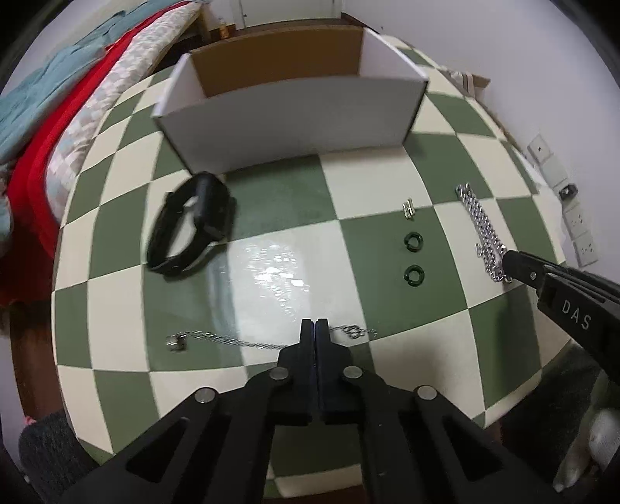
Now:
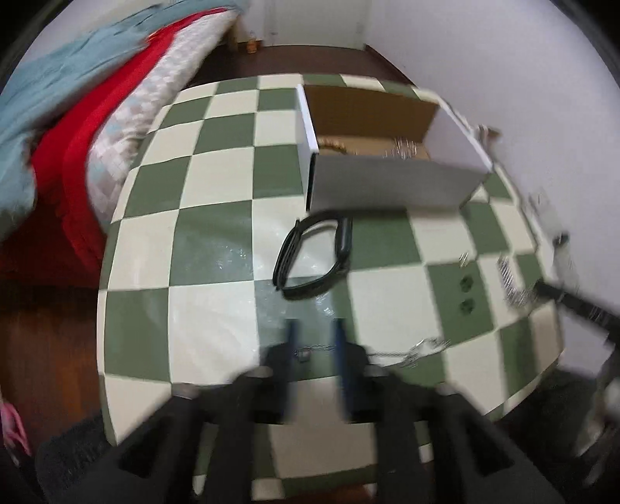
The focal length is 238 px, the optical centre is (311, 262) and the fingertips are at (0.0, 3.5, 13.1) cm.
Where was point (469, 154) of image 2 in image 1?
[398, 66]
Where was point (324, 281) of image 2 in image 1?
[192, 257]
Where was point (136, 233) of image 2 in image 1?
[72, 236]
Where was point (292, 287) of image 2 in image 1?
[159, 267]
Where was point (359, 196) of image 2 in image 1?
[240, 149]
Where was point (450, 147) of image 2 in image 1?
[381, 67]
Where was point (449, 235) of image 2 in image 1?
[386, 178]
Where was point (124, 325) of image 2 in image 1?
[64, 319]
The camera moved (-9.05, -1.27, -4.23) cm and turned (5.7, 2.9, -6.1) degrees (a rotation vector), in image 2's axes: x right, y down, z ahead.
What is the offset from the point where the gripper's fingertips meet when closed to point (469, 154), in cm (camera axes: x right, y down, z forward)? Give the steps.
In image 1: (398, 66)
Lens distortion: too large to triangulate
Estimated depth ≈ 19.3 cm
Right of the camera ≈ 16.7 cm
Down from the camera ≈ -11.5 cm
Offset = (right, down, depth) - fingertips = (16.7, -11.5, 19.3) - (0.0, 3.5, 13.1) = (16.7, -15.0, 6.2) cm
Is that point where the fingertips would close? no
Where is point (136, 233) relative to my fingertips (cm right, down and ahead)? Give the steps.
In image 1: (72, 236)
Lens distortion: too large to triangulate
Estimated depth ≈ 18.8 cm
Right of the camera ≈ -17.3 cm
Down from the camera ≈ -2.9 cm
Offset = (right, down, depth) - fingertips = (-17.3, -2.9, 18.8) - (0.0, 3.5, 13.1) = (-17.3, -6.4, 5.7) cm
Is that point where the fingertips would close? no
